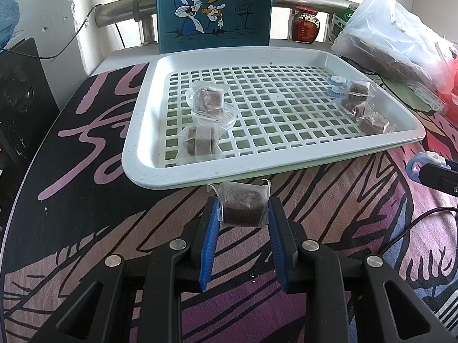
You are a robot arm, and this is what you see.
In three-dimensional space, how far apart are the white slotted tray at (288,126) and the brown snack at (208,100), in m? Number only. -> 0.084
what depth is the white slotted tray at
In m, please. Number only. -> 0.217
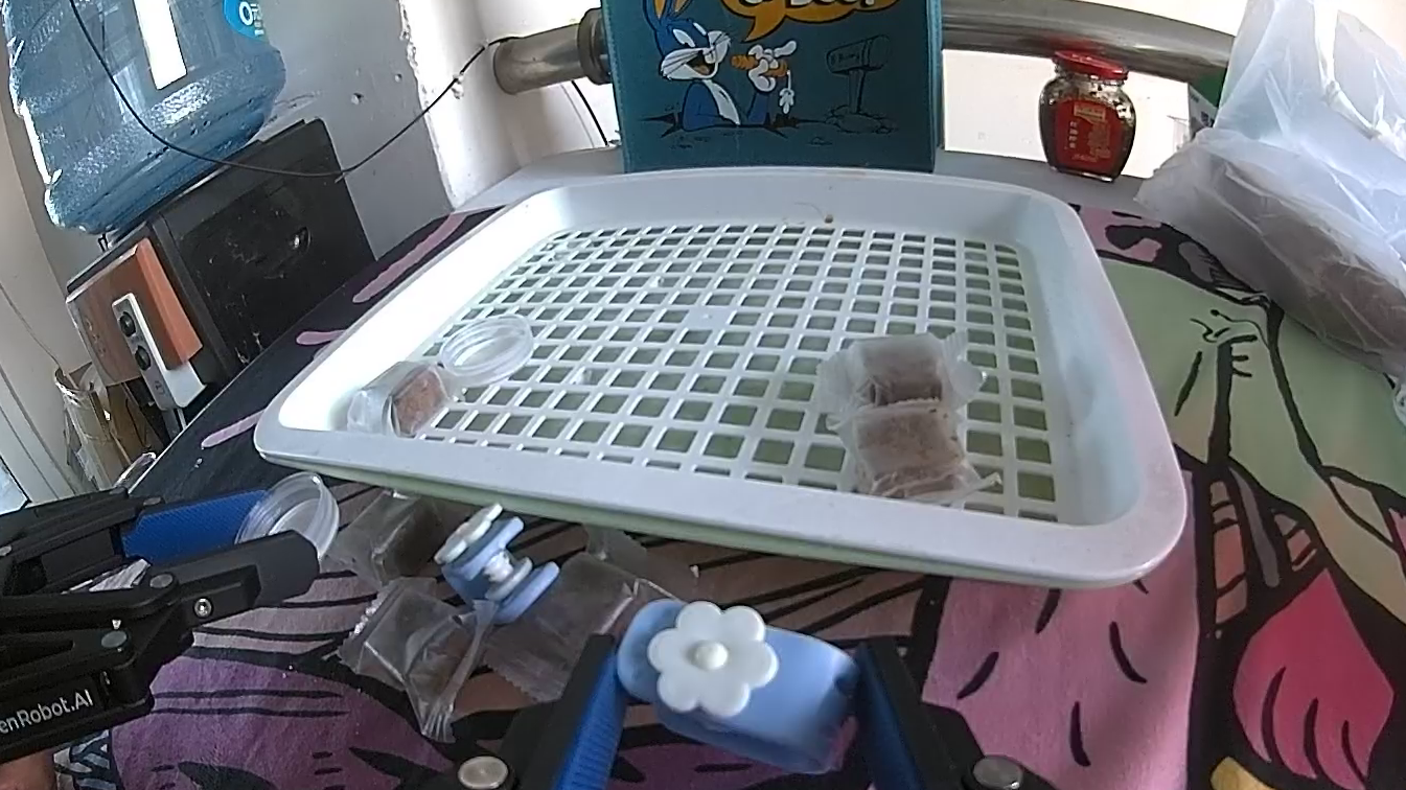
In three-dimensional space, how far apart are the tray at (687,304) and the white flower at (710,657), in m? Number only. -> 0.194
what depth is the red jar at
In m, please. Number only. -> 0.382
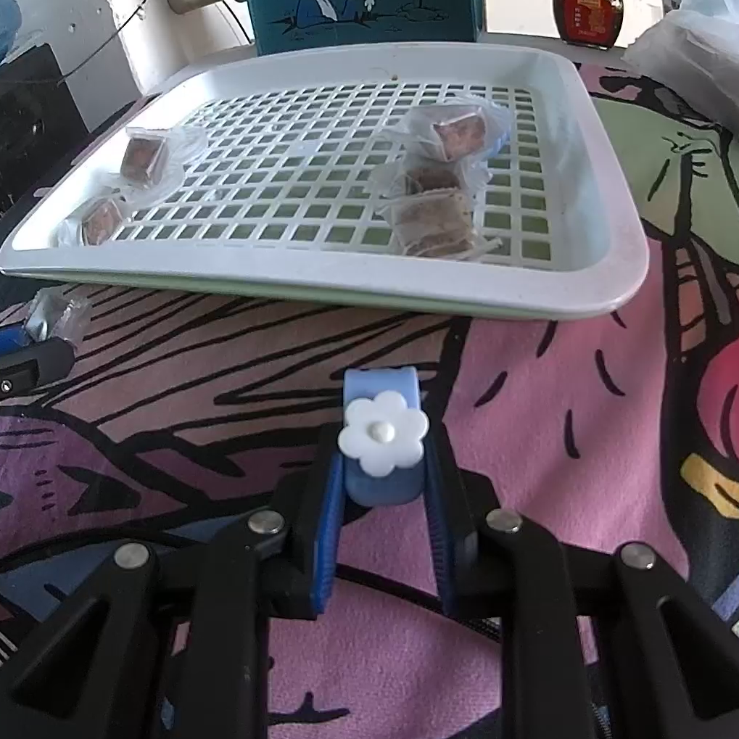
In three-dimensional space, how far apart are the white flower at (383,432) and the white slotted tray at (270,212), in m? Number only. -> 0.130
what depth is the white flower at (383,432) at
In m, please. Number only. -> 0.105
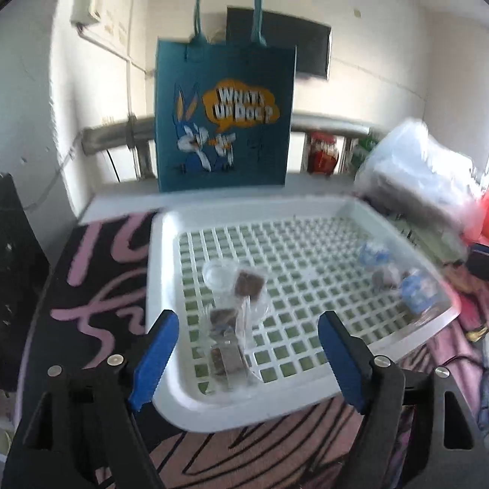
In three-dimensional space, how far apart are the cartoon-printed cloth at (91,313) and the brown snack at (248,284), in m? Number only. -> 0.163
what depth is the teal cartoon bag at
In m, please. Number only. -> 0.347
